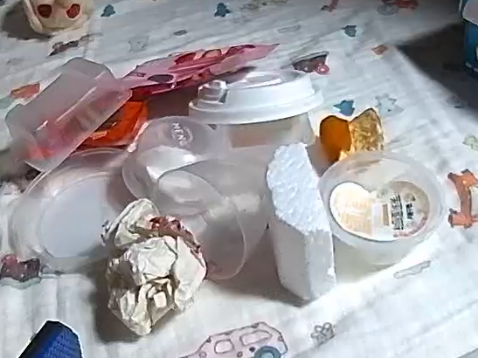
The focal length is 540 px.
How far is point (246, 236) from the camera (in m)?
0.31
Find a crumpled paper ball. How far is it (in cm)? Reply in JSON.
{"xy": [155, 264], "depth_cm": 24.5}
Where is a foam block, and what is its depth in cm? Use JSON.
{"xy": [299, 224], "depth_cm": 23.8}
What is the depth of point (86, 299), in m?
0.28
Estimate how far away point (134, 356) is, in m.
0.26
